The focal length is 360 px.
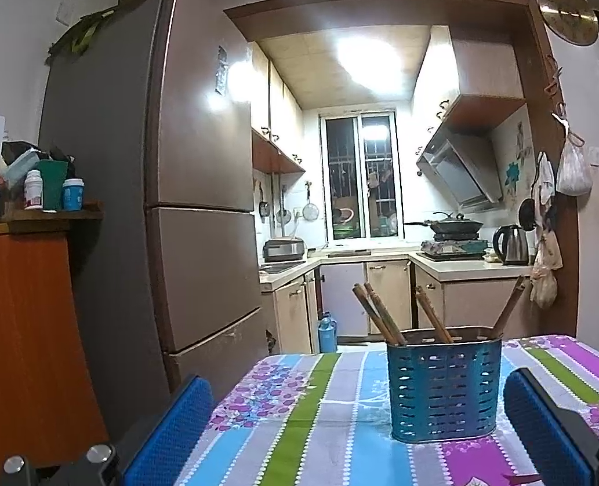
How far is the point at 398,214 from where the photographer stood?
3503mm

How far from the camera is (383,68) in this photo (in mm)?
2590

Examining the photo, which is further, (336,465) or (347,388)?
(347,388)

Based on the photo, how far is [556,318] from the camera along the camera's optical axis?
1.272 meters

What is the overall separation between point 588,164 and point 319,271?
232.5cm

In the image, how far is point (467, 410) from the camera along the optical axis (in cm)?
37.4

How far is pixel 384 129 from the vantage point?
11.491 feet

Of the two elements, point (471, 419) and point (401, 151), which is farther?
point (401, 151)

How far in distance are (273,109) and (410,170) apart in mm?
1629

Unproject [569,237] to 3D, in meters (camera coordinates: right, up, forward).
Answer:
(1.115, 0.053, 1.178)

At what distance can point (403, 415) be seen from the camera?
40.4cm

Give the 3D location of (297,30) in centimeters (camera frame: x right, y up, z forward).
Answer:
(-5.5, 109.4, 160.3)

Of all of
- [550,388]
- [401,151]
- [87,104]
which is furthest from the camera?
[401,151]

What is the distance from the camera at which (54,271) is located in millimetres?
711

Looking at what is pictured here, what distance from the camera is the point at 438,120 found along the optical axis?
6.701 feet

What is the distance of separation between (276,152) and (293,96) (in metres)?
0.817

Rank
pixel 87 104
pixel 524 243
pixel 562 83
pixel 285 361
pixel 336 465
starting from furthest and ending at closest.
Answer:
pixel 524 243
pixel 562 83
pixel 87 104
pixel 285 361
pixel 336 465

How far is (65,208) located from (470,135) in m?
2.219

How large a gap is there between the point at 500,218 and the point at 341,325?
5.508ft

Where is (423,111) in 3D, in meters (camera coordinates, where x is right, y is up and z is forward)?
(0.943, 1.075, 2.594)

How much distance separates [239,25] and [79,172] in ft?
3.666

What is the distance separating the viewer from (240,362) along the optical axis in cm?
106.3

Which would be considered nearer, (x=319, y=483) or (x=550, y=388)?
(x=319, y=483)
